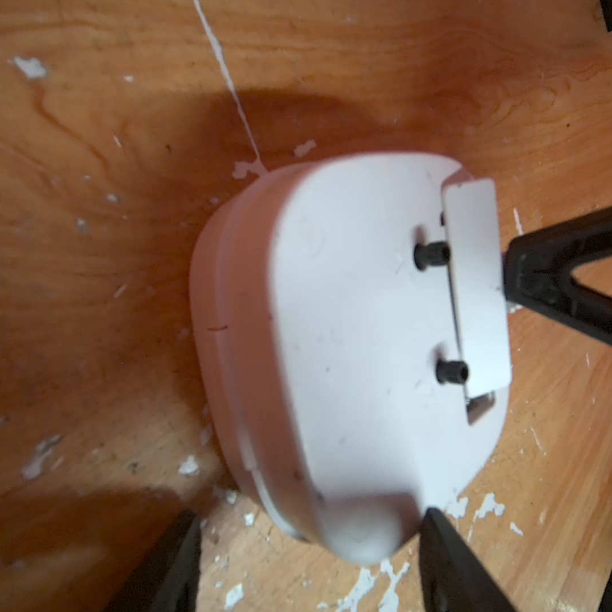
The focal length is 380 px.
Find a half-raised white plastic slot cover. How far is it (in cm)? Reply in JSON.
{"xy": [473, 278], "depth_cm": 10.7}
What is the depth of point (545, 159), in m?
0.245
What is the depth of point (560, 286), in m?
0.111
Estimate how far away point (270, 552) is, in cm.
11.2
